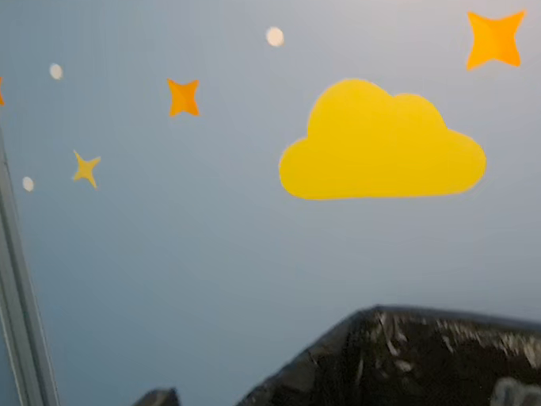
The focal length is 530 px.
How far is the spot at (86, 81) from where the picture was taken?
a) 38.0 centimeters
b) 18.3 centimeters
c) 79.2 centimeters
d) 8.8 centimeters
c)
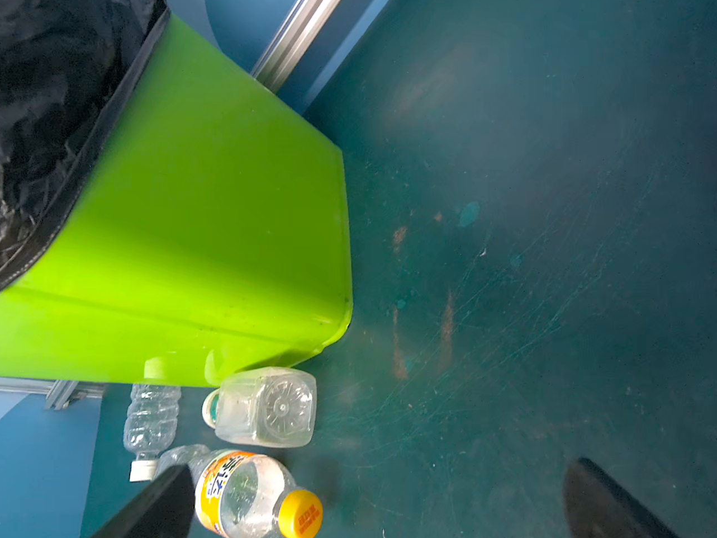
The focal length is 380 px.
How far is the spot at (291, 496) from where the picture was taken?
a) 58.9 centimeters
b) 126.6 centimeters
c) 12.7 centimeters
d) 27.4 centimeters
d)
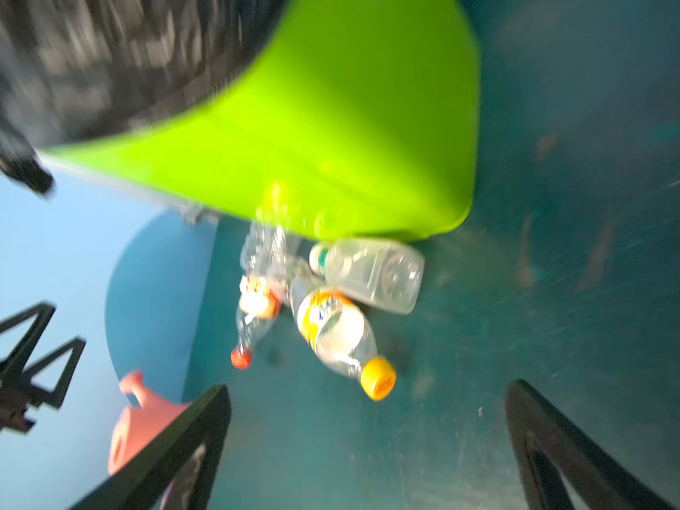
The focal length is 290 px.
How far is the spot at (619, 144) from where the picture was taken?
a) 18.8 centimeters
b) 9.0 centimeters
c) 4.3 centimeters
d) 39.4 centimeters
a)
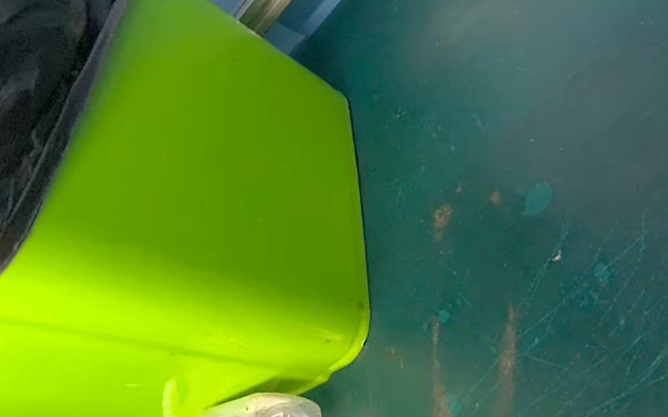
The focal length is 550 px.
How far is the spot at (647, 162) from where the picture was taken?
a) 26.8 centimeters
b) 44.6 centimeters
a)
